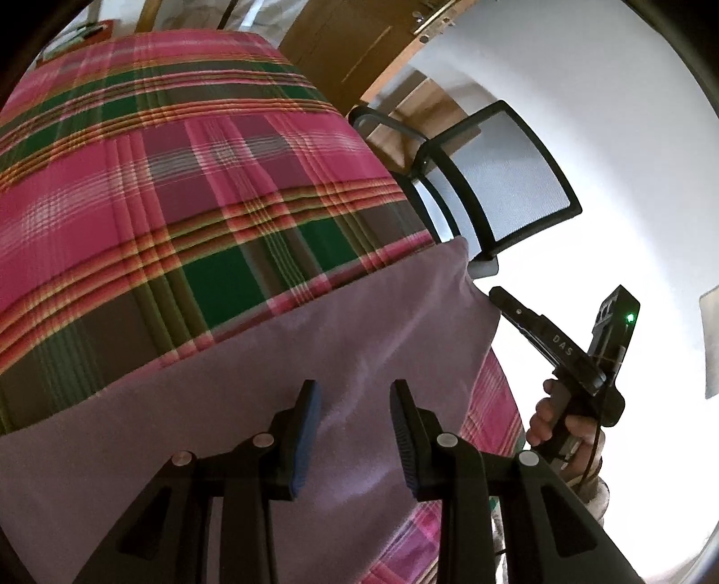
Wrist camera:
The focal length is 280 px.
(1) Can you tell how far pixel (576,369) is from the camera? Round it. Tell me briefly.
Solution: About 7 in from the camera.
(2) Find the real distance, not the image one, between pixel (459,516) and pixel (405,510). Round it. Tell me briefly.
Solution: The distance is about 5 in.
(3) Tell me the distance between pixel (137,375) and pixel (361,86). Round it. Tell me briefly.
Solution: Approximately 35 in.
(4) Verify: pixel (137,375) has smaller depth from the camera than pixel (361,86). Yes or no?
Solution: yes
